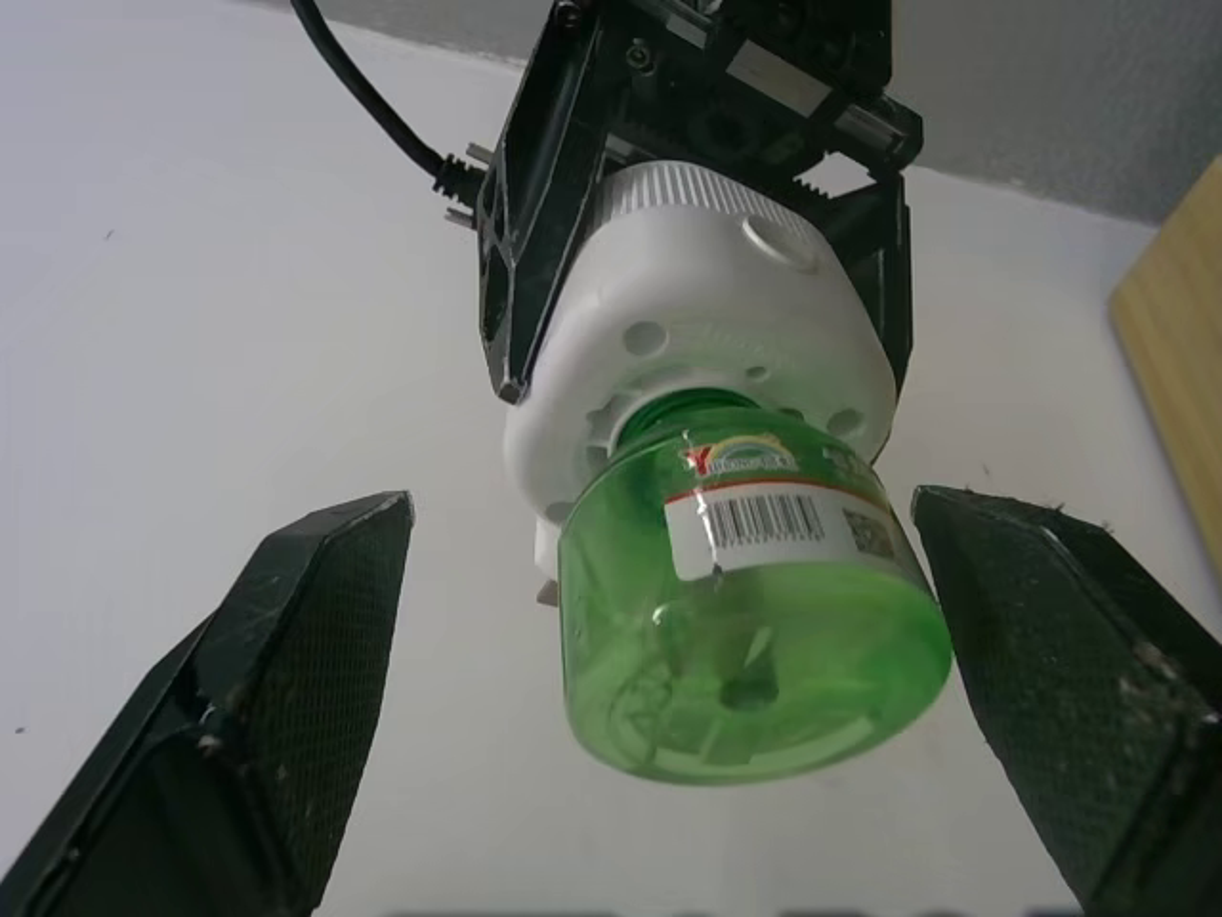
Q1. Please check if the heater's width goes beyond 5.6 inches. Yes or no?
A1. no

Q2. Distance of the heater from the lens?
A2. Looks like 4.0 inches.

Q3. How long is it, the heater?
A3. I'd guess 3.6 inches.

